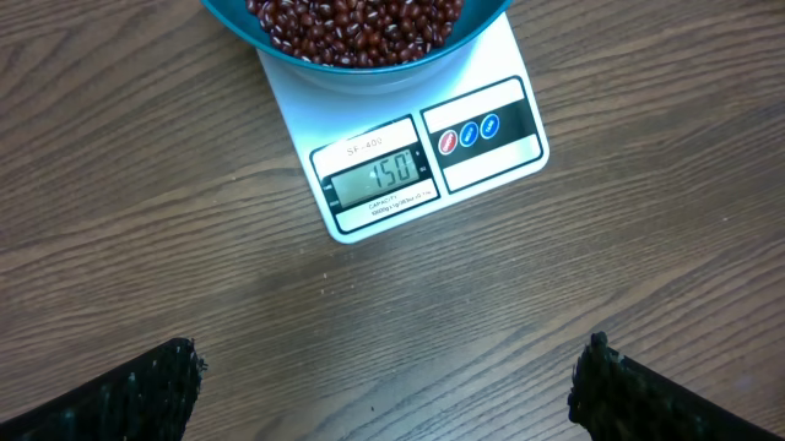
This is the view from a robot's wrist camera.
The axial distance from the jaws to the bowl at <367, 71> is eleven centimetres.
For the TCP to aim directly at the bowl at <367, 71>, the required in-plane correction is one centimetre to the left and five centimetres up.
Lining the jaws up with the scale at <307, 113> requires a translation of five centimetres to the left and three centimetres up.
